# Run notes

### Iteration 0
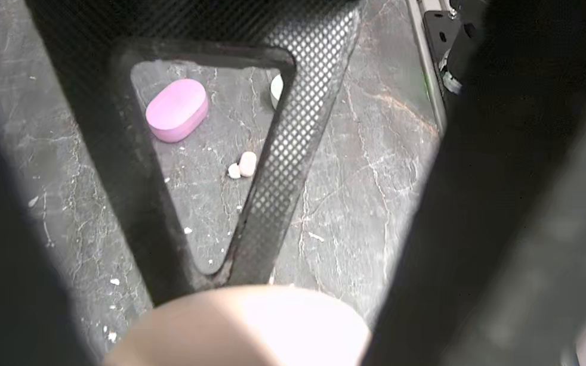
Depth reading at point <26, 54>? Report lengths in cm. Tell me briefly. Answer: Point <26, 54> sits about 43.1 cm away.

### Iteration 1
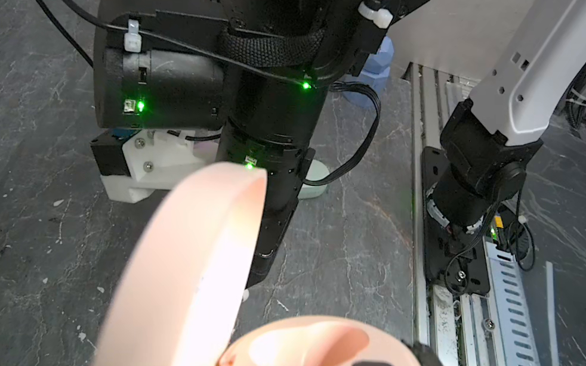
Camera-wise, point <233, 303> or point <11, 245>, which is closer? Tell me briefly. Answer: Point <233, 303>, by the look of it.
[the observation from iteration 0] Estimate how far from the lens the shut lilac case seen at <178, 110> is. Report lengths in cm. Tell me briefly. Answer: That's 37.0 cm.
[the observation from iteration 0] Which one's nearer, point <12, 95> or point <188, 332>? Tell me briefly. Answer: The closer one is point <188, 332>.
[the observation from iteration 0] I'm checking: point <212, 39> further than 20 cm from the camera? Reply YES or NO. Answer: NO
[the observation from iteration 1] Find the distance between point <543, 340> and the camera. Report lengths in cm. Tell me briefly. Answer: It's about 40.9 cm away.
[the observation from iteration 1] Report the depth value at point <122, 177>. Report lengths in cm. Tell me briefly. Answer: 29.5 cm.
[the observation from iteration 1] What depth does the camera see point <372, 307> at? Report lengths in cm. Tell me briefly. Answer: 40.2 cm from the camera.
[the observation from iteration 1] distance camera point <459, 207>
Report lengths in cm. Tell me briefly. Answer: It's about 44.3 cm away.
